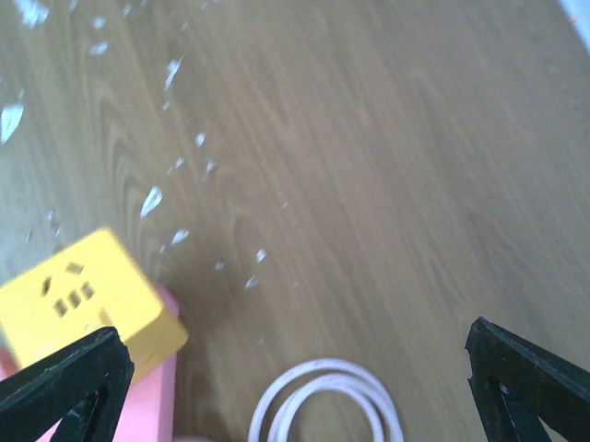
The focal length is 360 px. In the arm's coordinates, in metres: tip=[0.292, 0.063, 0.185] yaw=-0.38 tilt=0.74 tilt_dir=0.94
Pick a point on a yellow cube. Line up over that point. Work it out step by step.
Yellow cube: pixel (88, 287)
Where the gripper would land: (245, 327)
Gap right in the picture ≈ -0.081 m
Gap up in the picture ≈ 0.022 m
Picture right, in the arm's axes = (cos(yaw), sin(yaw)) = (cos(-0.38), sin(-0.38)) = (0.929, -0.371)
Picture up, in the arm's axes = (-sin(yaw), cos(yaw)) = (0.371, 0.929)
Move = gap right × picture right + gap up × picture up = -0.081 × (0.929, -0.371) + 0.022 × (0.371, 0.929) = (-0.067, 0.050) m
Goal = tip + move = (0.292, 0.063) + (-0.067, 0.050) = (0.225, 0.113) m
Length of the move = √((-0.067)² + 0.050²) = 0.084 m
Already lined up (within 0.02 m)? 0.084 ≥ 0.02, so no
